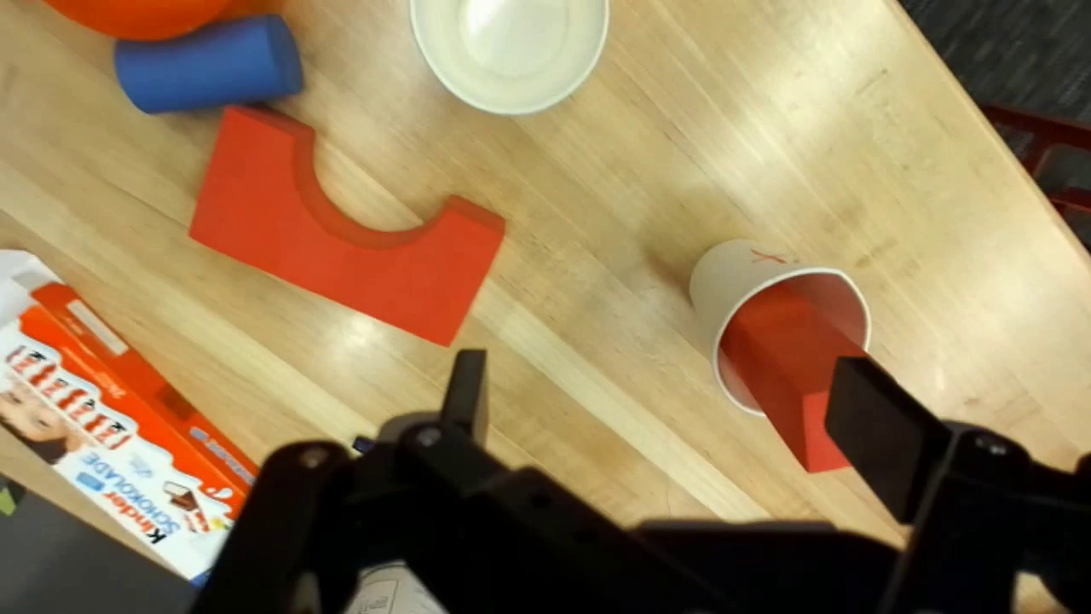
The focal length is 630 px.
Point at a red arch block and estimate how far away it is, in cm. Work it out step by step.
Location: (403, 275)
Opposite edges: (210, 165), (481, 284)
Span in pixels = sqrt((481 - 210)^2 + (284 - 165)^2) = 296 px
True span: about 14.9 cm
Distance = focal length * true span / span in pixels = 630 * 14.9 / 296 = 31.7 cm
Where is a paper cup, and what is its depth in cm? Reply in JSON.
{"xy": [740, 267], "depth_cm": 33.0}
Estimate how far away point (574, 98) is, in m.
0.34
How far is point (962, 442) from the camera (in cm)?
11.6
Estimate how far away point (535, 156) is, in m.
0.36
